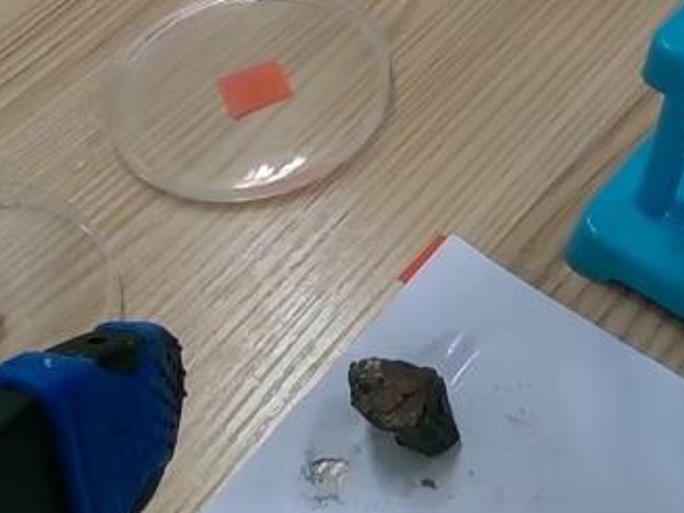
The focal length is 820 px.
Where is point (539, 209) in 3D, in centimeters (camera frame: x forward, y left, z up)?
(23.3, -5.6, 1.3)

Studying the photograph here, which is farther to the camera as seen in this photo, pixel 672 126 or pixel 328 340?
pixel 328 340

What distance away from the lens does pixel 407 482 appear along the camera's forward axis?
18.8 cm

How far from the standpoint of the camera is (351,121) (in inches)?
10.27

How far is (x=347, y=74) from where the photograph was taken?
10.78 inches

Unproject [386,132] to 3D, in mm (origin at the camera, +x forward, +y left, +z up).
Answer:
(258, -14, 37)

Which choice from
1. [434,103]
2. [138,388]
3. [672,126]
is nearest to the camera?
[138,388]

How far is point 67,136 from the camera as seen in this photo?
0.27 metres

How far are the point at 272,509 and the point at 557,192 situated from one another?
0.12 meters

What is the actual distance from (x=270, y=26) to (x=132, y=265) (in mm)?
104

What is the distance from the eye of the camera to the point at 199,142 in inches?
10.41

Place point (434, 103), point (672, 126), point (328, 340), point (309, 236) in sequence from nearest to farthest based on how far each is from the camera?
point (672, 126), point (328, 340), point (309, 236), point (434, 103)

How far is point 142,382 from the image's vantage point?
10.3 centimetres

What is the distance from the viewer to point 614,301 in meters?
0.21

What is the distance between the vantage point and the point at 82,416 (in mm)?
92

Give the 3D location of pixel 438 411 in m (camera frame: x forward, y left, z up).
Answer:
(0.183, -0.022, -0.035)

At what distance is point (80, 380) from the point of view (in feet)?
0.30

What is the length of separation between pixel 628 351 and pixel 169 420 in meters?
0.13

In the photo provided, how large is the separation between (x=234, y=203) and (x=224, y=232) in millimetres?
11

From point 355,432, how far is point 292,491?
2.1 centimetres

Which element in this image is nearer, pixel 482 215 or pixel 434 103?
pixel 482 215

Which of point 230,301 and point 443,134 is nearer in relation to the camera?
point 230,301

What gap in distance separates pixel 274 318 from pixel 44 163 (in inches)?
3.88
